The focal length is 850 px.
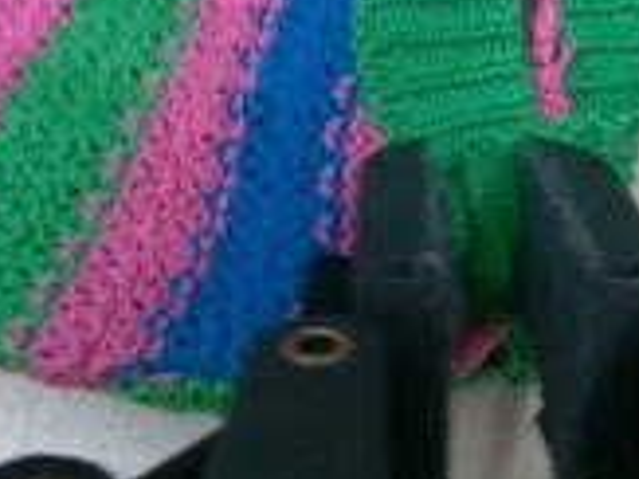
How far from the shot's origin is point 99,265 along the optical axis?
100 mm

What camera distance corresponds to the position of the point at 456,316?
0.282ft

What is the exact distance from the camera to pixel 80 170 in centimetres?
10.1

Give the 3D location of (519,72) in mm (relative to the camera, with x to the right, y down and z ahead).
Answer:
(24, -20, 99)

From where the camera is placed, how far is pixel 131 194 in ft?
0.330

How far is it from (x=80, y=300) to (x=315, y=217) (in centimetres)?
2.8

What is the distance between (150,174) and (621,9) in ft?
0.205

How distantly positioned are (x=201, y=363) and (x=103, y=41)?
0.134ft

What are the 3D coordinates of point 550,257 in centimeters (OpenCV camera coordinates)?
(2.3, 0.2, 8.3)

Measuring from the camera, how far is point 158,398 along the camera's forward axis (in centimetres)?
10.1

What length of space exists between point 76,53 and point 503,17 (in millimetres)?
52

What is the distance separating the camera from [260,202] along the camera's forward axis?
100mm

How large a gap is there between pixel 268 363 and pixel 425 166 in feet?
0.107

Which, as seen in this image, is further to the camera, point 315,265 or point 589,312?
point 315,265

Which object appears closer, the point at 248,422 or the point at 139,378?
the point at 248,422

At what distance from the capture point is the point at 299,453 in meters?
0.060

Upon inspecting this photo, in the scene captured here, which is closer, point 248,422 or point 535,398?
point 248,422

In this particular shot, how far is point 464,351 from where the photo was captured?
96 mm

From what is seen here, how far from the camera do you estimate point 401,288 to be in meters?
0.075

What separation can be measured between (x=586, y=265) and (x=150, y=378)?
51 mm

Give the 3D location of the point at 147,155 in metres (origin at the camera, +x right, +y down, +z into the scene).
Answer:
(-0.020, -0.010, 0.101)
